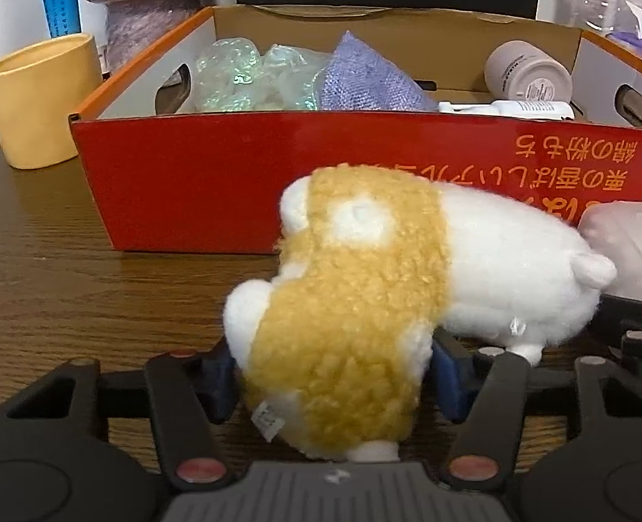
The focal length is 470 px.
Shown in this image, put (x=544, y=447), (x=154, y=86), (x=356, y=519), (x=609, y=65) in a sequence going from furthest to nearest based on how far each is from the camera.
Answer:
(x=609, y=65) > (x=154, y=86) > (x=544, y=447) > (x=356, y=519)

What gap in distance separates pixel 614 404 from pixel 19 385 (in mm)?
200

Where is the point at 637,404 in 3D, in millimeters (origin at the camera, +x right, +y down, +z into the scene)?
(63, 31, 75)

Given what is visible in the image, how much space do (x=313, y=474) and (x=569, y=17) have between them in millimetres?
531

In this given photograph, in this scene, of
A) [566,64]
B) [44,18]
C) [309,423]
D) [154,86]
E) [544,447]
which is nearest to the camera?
[309,423]

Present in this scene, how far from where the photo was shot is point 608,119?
30.2 centimetres

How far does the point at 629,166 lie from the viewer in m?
0.168

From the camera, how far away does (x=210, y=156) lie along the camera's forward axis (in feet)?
0.572

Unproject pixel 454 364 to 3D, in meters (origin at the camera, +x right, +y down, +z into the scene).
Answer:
(0.032, 0.026, 0.110)

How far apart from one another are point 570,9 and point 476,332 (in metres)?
0.451

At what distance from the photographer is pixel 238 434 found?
0.471 feet

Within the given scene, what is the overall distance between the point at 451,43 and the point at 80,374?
364mm

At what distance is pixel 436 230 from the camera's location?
0.481 ft

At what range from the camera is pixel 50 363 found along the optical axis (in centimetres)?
16.5

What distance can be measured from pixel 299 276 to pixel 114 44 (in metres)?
0.374

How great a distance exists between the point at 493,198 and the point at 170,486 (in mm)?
141

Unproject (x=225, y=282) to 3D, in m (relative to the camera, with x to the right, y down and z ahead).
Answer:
(-0.041, 0.010, 0.200)

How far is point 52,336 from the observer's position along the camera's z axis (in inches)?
6.94

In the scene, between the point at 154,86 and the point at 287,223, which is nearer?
the point at 287,223

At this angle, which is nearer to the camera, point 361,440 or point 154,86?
point 361,440

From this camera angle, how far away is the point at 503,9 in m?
0.325

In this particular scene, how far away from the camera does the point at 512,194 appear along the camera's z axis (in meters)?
0.181
